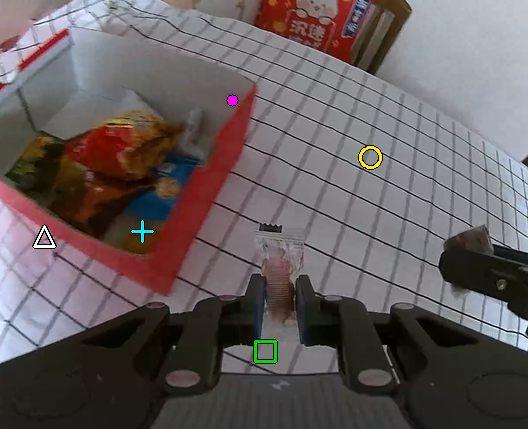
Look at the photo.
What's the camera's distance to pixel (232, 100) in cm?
around 34.2 centimeters
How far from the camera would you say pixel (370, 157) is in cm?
around 44.0 centimeters
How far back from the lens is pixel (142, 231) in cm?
around 30.9 centimeters
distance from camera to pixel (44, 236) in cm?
around 29.7 centimeters
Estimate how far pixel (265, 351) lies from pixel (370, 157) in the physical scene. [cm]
around 29.6 centimeters
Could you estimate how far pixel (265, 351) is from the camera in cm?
around 29.5 centimeters
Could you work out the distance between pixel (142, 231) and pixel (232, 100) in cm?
around 16.8 centimeters
